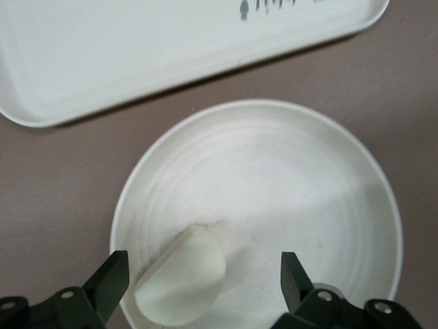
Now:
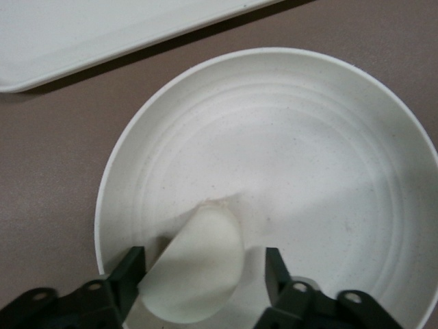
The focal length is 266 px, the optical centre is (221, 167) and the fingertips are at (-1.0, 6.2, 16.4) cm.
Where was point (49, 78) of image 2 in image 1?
[76, 116]
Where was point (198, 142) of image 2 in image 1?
[197, 172]
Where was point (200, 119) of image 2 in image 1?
[199, 153]
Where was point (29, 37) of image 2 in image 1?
[60, 81]
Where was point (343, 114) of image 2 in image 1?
[318, 152]
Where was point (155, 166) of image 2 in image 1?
[160, 191]
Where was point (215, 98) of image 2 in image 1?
[212, 136]
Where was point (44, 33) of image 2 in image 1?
[73, 78]
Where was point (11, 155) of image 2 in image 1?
[38, 178]
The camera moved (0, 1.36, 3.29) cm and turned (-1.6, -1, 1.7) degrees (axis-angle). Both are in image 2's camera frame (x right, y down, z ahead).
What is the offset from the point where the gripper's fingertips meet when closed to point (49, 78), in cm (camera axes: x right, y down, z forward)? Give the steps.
Match in image 1: (76, 116)
Lens distortion: small
Corrected for the turn = (76, 116) rotated by (1.6, 1, -1.7) degrees = (80, 113)
Shift in y = 113 − 78 = 35 px
Pixels from centre = 113 − 167 = -54 px
Depth = (focal length × move down − pixels from centre × move ahead) / shift = (266 × 1.36 − (-54) × 3.29) / 35 = (361.76 − (-177.66)) / 35 = 539.42 / 35 = 15.4 cm
Right of the camera = (x − centre x) × depth / focal length = (49 − 221) × 15.4 / 266 = -10.0 cm
Down from the camera = (y − centre y) × depth / focal length = (78 − 167) × 15.4 / 266 = -5.2 cm
Offset = (right, down, depth) − fingertips = (-10.0, -5.2, 15.4) − (-1.0, 6.2, 16.4) = (-9.0, -11.4, -1.0) cm
Between the fingers? no
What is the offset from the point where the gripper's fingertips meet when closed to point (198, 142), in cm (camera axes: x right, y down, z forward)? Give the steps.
Match in image 1: (197, 172)
Lens distortion: small
Corrected for the turn = (197, 172) rotated by (1.6, 1, -1.7) degrees = (202, 165)
Shift in y = 165 − 142 = 23 px
Pixels from centre = 165 − 167 = -2 px
Depth = (focal length × move down − pixels from centre × move ahead) / shift = (266 × 1.36 − (-2) × 3.29) / 23 = (361.76 − (-6.58)) / 23 = 368.34 / 23 = 16.0 cm
Right of the camera = (x − centre x) × depth / focal length = (198 − 221) × 16.0 / 266 = -1.4 cm
Down from the camera = (y − centre y) × depth / focal length = (142 − 167) × 16.0 / 266 = -1.5 cm
Offset = (right, down, depth) − fingertips = (-1.4, -1.5, 16.0) − (-1.0, 6.2, 16.4) = (-0.4, -7.7, -0.4) cm
Between the fingers? no
